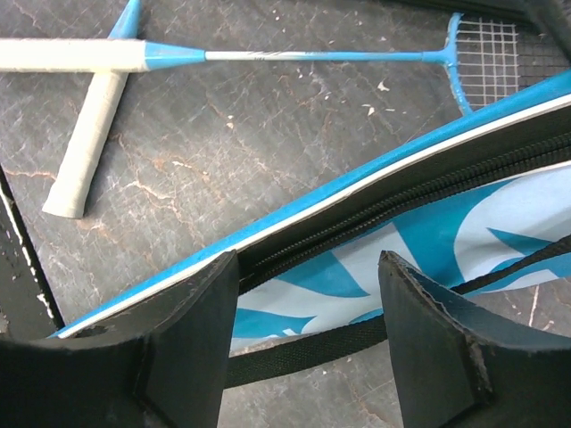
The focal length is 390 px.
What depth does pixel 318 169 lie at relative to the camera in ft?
1.14

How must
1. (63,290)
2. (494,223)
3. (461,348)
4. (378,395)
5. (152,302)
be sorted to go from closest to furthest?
(461,348) < (152,302) < (494,223) < (378,395) < (63,290)

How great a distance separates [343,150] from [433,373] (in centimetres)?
28.1

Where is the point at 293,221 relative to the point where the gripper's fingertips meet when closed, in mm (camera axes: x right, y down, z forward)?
(-6, -15, -16)

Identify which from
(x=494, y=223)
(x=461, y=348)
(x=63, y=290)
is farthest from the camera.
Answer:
(x=63, y=290)

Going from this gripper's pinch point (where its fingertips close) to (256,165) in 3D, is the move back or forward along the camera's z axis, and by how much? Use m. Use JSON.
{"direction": "forward", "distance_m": 0.203}

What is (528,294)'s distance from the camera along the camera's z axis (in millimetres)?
320

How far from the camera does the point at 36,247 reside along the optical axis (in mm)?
364

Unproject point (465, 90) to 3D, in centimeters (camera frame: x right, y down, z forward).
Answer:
(15.6, -10.7, 32.2)

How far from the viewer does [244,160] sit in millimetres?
353

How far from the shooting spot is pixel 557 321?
1.038 ft

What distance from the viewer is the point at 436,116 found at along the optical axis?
1.116ft

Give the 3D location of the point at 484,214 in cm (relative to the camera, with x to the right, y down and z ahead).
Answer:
(7.4, 0.0, 13.8)

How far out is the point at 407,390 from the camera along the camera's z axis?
4.11 inches

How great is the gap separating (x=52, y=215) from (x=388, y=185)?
344 millimetres

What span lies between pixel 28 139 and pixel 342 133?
0.29 meters

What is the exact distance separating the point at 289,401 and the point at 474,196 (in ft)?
0.88

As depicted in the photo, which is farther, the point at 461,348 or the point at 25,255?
the point at 25,255

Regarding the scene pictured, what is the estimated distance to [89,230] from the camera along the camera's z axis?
0.36 m

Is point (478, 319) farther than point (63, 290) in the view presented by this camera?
No

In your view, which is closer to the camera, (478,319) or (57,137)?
(478,319)

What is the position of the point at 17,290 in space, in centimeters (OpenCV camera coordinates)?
(-24.0, 6.9, 36.3)

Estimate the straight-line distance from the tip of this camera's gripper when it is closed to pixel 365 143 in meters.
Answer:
0.22

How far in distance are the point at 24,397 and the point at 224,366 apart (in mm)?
84

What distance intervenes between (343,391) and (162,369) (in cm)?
29.1

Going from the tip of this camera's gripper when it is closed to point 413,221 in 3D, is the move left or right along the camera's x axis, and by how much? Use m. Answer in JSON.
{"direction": "right", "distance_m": 0.039}

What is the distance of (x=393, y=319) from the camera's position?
0.397ft
